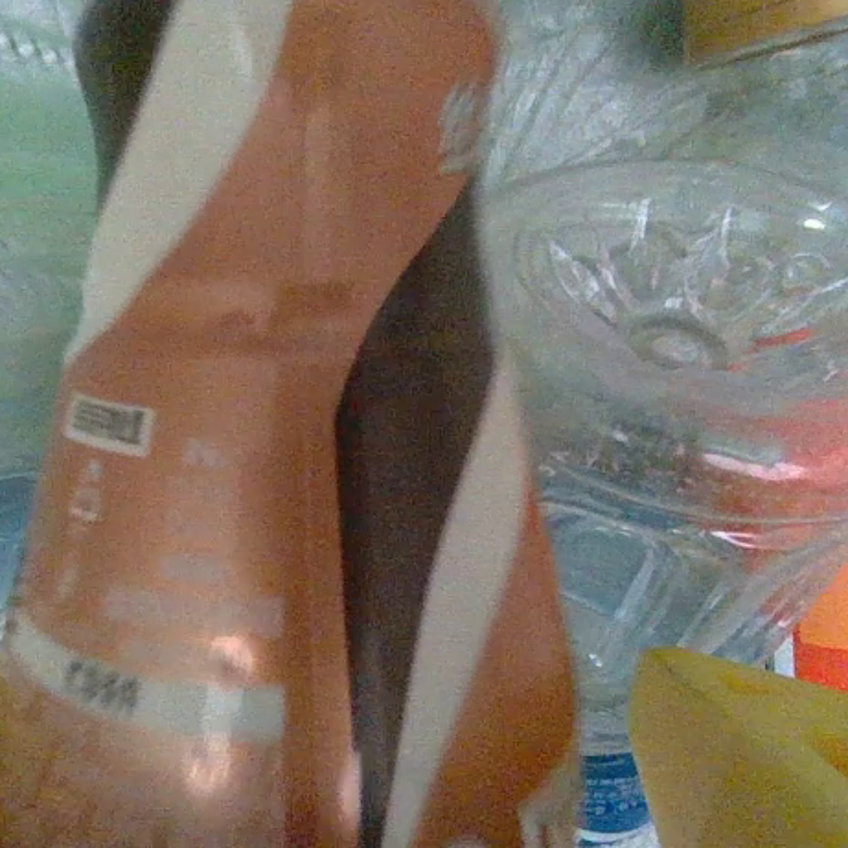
> what sideways move puts the gripper in line with the blurred orange-and-white-labelled plastic bottle @ 280,438 in cm? Format: JSON Positive means left.
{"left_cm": 0.6}
> As the gripper's camera sees it, which way, up or down, to aim at the blurred orange-and-white-labelled plastic bottle @ 280,438? Format: JSON
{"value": "up"}
> Need depth of the blurred orange-and-white-labelled plastic bottle @ 280,438 from the camera. (Unit: cm) Format: JSON
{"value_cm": 5.6}
